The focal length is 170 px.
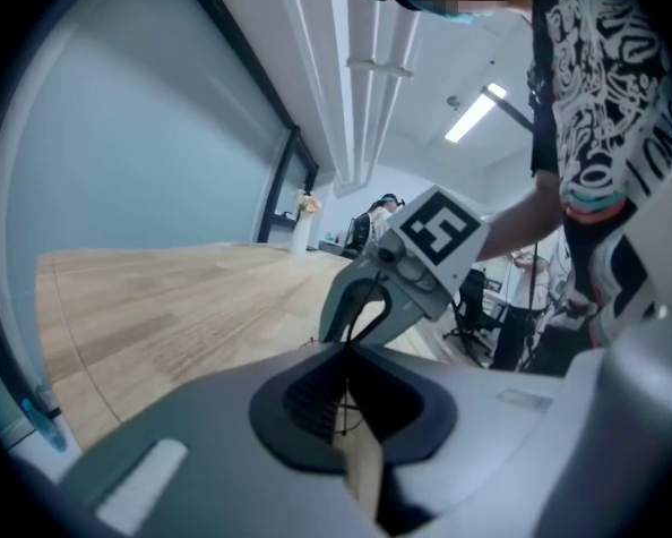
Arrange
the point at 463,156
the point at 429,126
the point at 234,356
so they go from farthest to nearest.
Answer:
1. the point at 463,156
2. the point at 429,126
3. the point at 234,356

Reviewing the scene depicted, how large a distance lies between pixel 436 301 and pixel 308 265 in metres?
0.634

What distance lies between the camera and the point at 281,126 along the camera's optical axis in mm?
1271

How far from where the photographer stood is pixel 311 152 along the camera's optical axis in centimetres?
194.6

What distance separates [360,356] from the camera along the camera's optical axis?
0.098m

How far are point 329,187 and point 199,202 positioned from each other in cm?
195.9

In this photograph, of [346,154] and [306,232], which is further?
[346,154]

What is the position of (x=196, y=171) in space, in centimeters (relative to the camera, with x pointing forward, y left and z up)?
(72.1, 78.8, 53.1)

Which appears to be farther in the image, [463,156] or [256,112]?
[463,156]

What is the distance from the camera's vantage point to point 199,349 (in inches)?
5.90

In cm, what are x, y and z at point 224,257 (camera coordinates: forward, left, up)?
(48.3, 34.9, 3.3)

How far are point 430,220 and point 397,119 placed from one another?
410.5 centimetres

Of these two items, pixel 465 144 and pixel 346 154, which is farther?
pixel 465 144

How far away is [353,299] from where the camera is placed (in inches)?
7.73

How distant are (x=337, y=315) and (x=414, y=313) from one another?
0.078m

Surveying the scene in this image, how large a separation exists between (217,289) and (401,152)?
14.277 feet

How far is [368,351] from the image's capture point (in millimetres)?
98

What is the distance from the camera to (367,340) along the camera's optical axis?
0.156 metres

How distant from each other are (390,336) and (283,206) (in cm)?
214.3

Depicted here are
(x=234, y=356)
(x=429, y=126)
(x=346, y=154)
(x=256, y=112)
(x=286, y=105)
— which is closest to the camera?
(x=234, y=356)

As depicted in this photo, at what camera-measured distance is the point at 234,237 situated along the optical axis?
1286 millimetres

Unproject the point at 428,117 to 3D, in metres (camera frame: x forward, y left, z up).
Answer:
(2.271, -1.716, 2.863)

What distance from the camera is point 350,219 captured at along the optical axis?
3.570m
